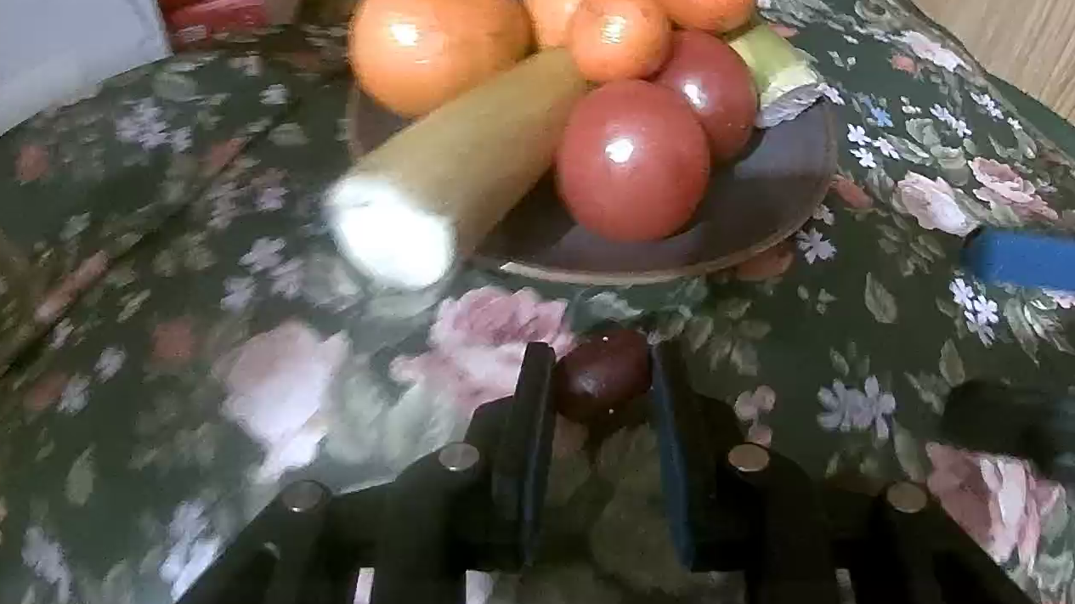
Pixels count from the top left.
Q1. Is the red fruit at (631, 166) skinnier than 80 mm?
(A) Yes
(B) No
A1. A

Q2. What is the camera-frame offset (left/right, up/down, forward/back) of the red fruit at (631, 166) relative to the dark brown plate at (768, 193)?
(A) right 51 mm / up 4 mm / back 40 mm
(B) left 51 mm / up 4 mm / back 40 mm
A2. B

